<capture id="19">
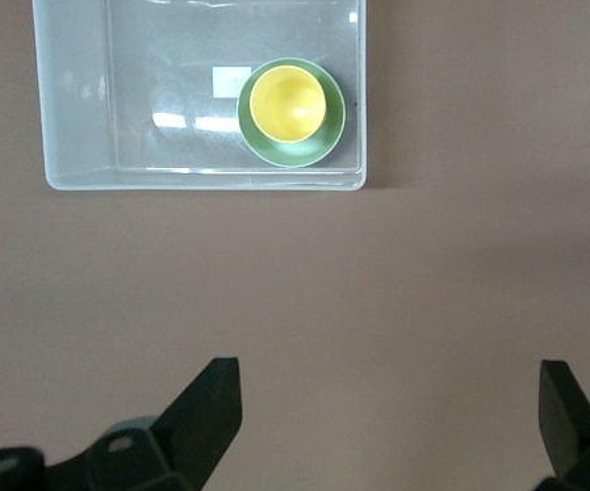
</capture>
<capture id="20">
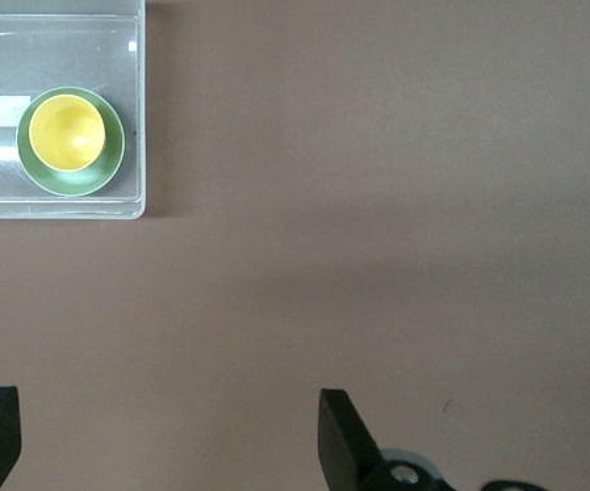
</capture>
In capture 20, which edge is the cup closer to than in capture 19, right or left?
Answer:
left
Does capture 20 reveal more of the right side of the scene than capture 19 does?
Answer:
yes
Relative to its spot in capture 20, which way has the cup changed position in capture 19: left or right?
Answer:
right
